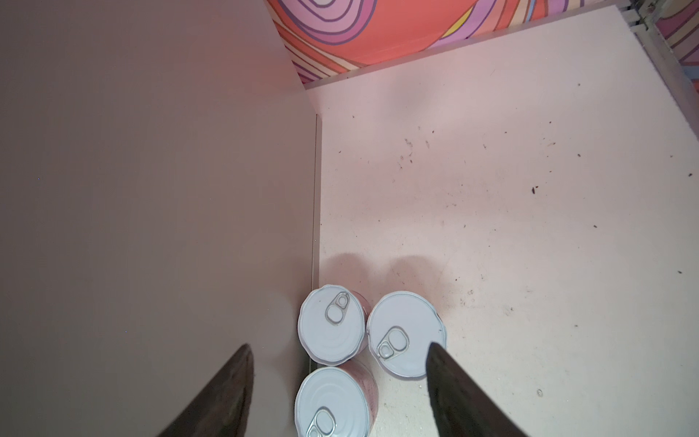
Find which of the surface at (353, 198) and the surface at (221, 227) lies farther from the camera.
surface at (353, 198)
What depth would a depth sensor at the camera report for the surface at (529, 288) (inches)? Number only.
10.6
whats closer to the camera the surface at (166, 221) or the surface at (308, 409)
surface at (166, 221)
